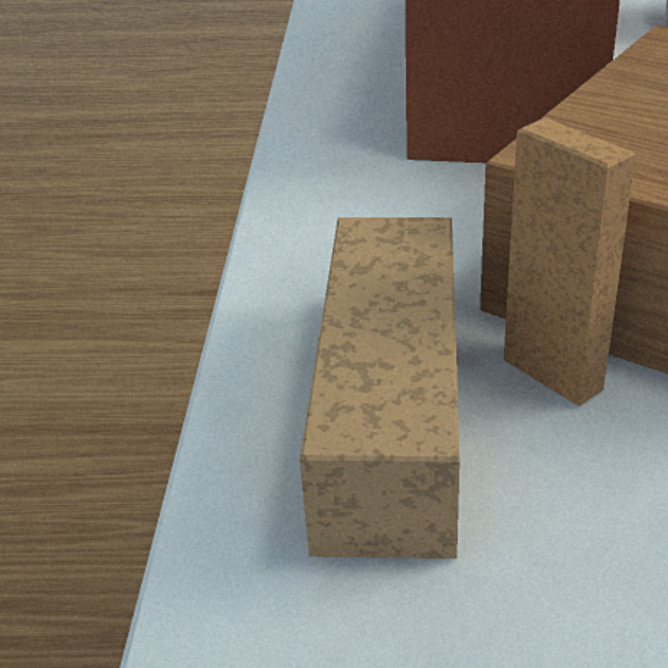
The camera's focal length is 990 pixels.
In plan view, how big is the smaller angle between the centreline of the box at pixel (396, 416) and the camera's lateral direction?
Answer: Approximately 85°
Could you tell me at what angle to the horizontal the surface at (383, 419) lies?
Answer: Approximately 0°
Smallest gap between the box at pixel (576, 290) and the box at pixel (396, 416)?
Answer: Approximately 1.6 cm
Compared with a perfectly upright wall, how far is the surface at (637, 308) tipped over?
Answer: Approximately 0°
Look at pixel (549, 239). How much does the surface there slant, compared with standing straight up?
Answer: Approximately 0°
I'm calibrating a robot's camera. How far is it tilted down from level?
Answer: Approximately 36°
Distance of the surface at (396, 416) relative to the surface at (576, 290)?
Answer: Approximately 6.6 cm
